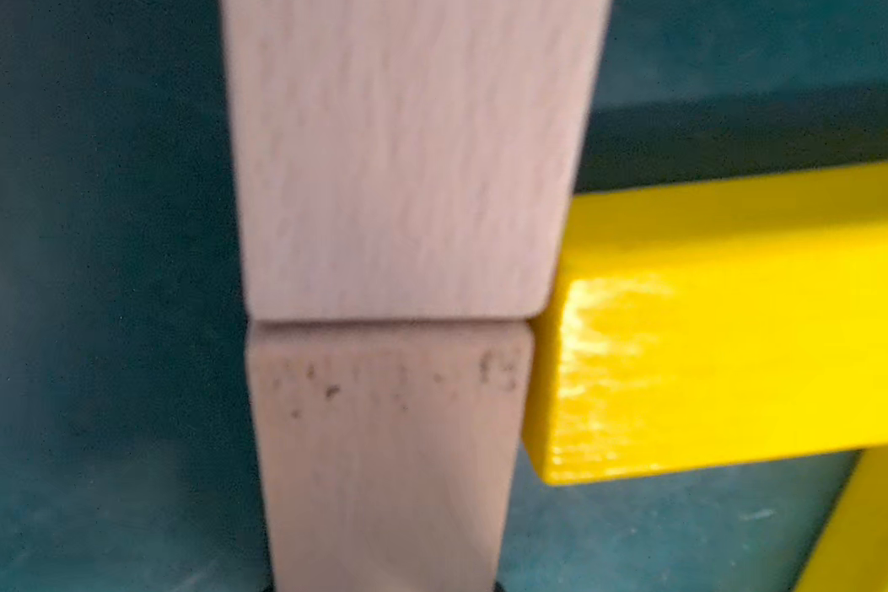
With respect to the gripper, is the yellow bar at (x=793, y=314) located on the left or on the right?
right
